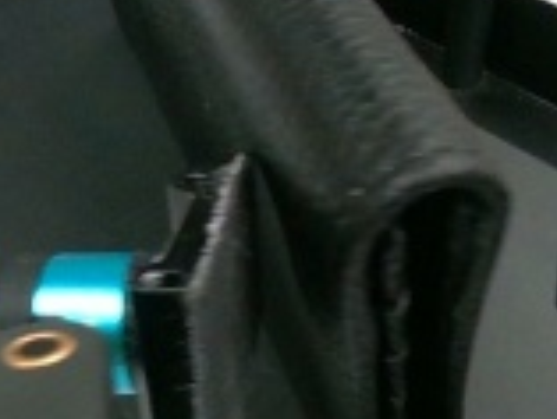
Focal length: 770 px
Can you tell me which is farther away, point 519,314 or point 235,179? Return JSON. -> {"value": "point 519,314"}
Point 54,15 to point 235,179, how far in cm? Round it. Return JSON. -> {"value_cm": 19}
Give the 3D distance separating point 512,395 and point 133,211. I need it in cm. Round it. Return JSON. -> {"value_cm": 10}
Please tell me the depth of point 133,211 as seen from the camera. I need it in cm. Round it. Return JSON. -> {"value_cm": 20}
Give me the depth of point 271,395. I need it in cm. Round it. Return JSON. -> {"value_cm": 16}
